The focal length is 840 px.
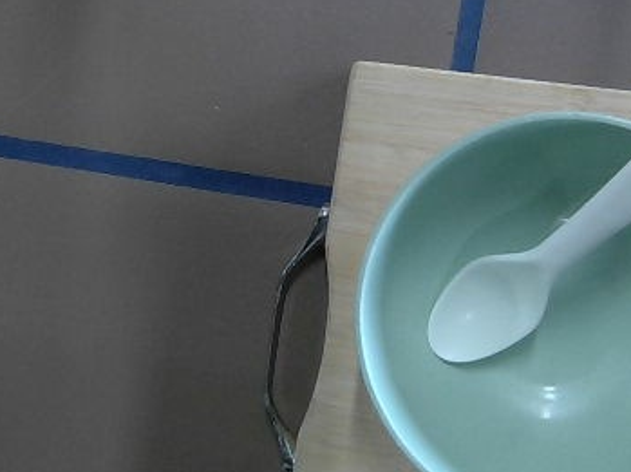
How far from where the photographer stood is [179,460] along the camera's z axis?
375 millimetres

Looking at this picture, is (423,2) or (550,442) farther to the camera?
(423,2)

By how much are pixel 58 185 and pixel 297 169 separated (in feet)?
0.361

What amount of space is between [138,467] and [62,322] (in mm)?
73

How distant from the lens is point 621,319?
31.2 cm

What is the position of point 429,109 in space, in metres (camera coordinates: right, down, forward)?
(0.048, -0.053, 0.348)

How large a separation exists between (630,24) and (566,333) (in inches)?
5.42

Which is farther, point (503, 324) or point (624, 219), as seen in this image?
point (503, 324)

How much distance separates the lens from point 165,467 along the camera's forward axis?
37.6 centimetres

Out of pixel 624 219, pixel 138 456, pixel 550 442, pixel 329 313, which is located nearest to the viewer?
pixel 624 219

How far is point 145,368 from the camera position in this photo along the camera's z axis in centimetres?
37.7

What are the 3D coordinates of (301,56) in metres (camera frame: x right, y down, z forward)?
(-0.006, -0.080, 0.370)

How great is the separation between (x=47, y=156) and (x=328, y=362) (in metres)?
0.159

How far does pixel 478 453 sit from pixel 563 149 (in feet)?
0.367

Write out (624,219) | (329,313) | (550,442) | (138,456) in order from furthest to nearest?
(138,456)
(329,313)
(550,442)
(624,219)

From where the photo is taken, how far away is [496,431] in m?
0.311

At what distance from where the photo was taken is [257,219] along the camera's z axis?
0.372 metres

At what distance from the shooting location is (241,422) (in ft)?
1.219

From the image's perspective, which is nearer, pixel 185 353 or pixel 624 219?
pixel 624 219

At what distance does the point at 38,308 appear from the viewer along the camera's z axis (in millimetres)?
384

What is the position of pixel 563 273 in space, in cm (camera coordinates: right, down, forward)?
(8.7, 1.3, 29.4)

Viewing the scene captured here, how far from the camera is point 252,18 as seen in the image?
37.3 cm

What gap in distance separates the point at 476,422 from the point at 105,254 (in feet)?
0.588
